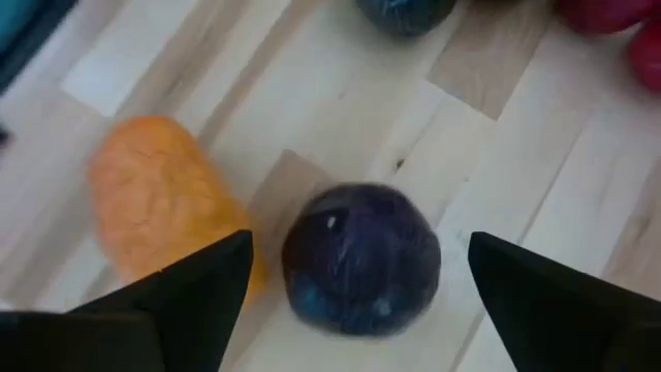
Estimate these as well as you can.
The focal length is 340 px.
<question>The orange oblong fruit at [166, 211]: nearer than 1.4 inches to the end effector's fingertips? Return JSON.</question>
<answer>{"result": false}</answer>
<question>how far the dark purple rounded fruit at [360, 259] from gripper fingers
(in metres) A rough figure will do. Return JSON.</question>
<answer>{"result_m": 0.01}</answer>
